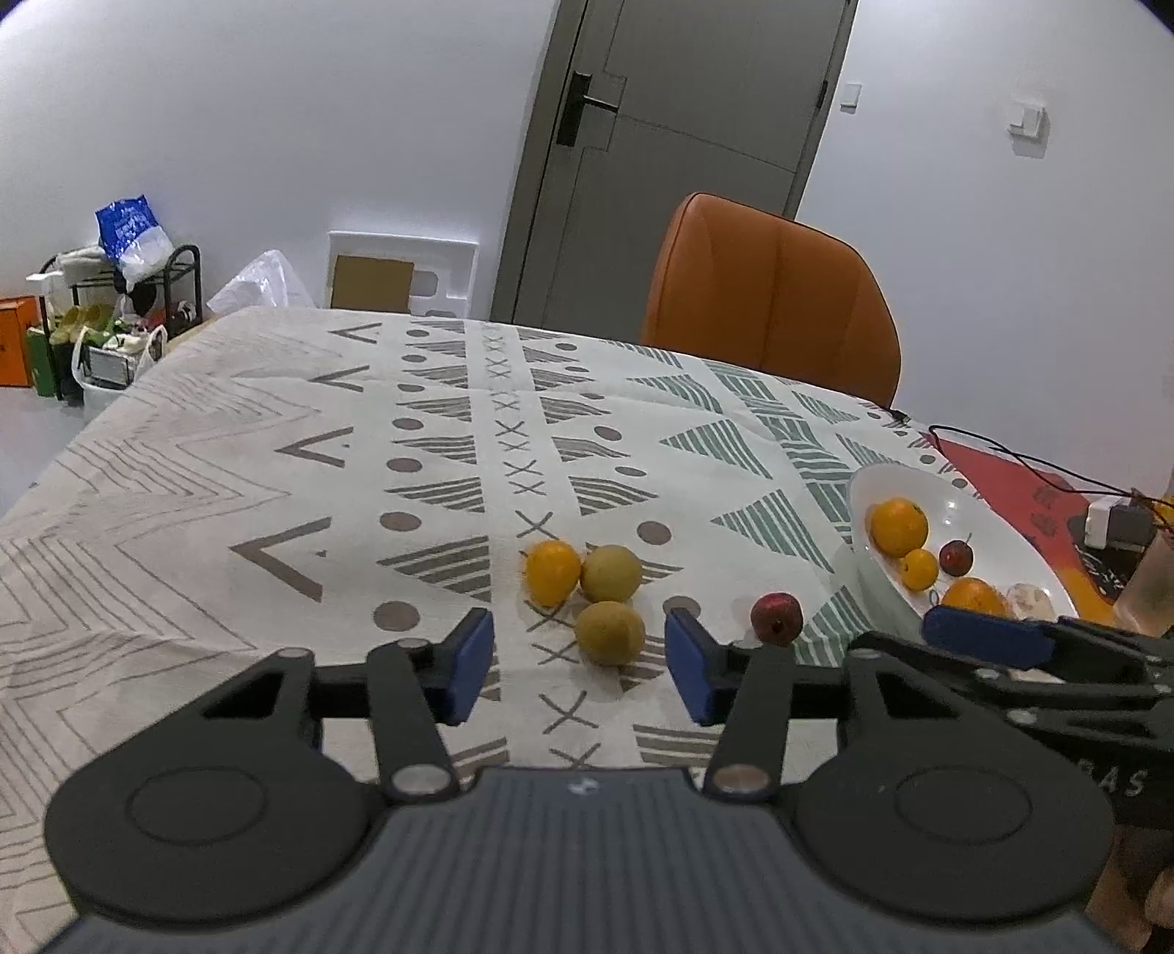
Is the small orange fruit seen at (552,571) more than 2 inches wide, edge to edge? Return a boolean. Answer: False
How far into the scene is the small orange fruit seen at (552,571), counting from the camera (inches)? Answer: About 8.8 inches from the camera.
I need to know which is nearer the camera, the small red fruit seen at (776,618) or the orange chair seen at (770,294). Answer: The small red fruit is closer.
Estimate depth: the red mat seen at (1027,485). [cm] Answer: 54.5 centimetres from the camera.
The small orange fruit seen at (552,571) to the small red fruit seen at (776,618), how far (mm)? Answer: Looks like 103 millimetres.
